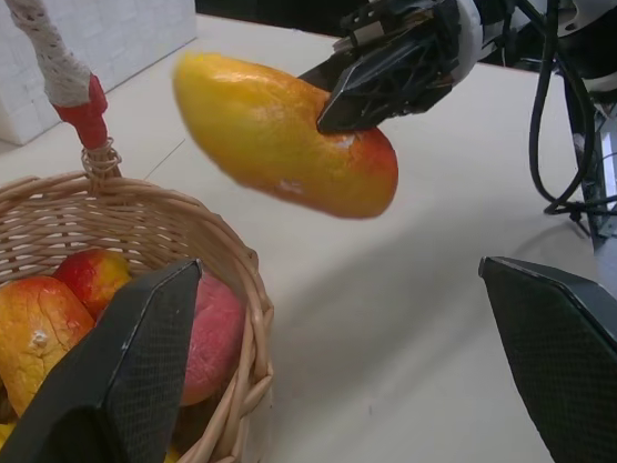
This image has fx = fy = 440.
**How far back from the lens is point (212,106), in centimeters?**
Looking through the camera, point (212,106) is about 16.7 centimeters away.

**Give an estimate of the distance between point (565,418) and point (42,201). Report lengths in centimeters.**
Point (565,418) and point (42,201) sit about 25.8 centimeters from each other.

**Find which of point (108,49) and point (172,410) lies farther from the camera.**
Of point (108,49) and point (172,410), the more distant from the viewpoint is point (108,49).

